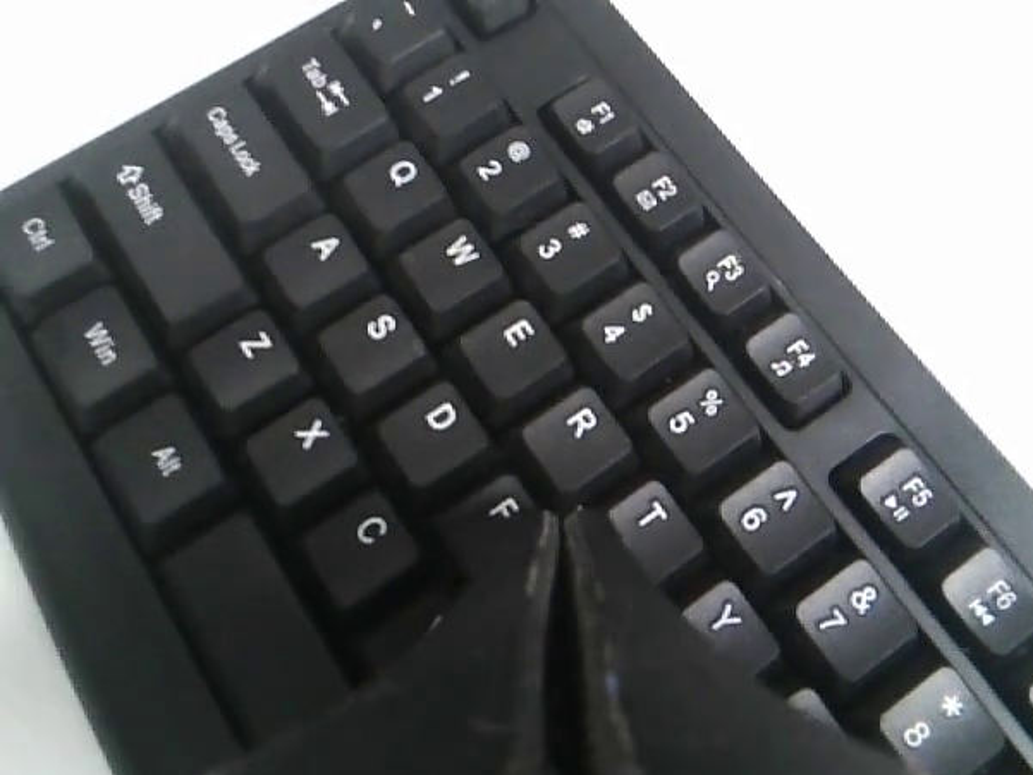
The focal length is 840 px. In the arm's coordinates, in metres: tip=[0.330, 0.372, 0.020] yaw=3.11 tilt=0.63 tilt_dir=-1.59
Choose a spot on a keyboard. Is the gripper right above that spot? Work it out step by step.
Keyboard: at (430, 292)
Where the gripper would land: (557, 616)
Offset right in the picture ≈ -0.023 m
Offset up in the picture ≈ 0.053 m
Picture right, in the arm's axes = (cos(yaw), sin(yaw)) = (cos(3.11), sin(3.11)) = (-1.000, 0.032)
Picture up, in the arm's axes = (-sin(yaw), cos(yaw)) = (-0.032, -1.000)
Move = offset right × picture right + offset up × picture up = -0.023 × (-1.000, 0.032) + 0.053 × (-0.032, -1.000) = (0.021, -0.054) m
New position = tip + move = (0.330, 0.372) + (0.021, -0.054) = (0.351, 0.318) m
Length of the move = √(0.021² + (-0.054)²) = 0.058 m
Lined up (within 0.02 m)? 0.058 ≥ 0.02, so no
